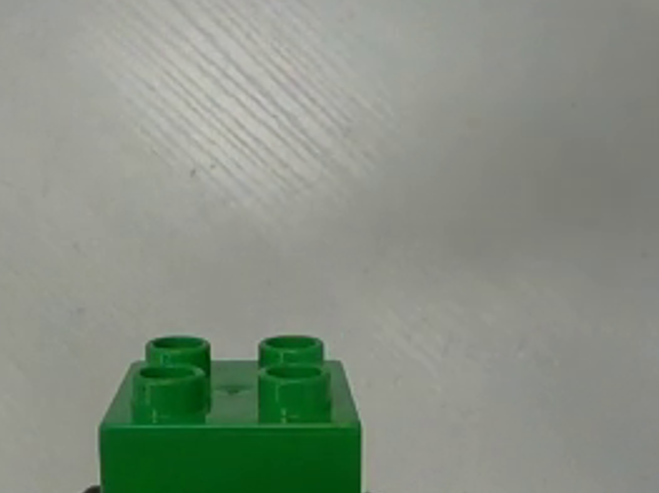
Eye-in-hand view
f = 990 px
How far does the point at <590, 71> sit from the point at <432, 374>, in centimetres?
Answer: 13.1
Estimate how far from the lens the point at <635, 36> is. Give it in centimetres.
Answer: 39.7
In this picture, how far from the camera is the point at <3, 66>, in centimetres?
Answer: 39.5
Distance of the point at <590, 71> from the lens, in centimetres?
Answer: 39.2
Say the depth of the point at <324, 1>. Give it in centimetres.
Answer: 40.2
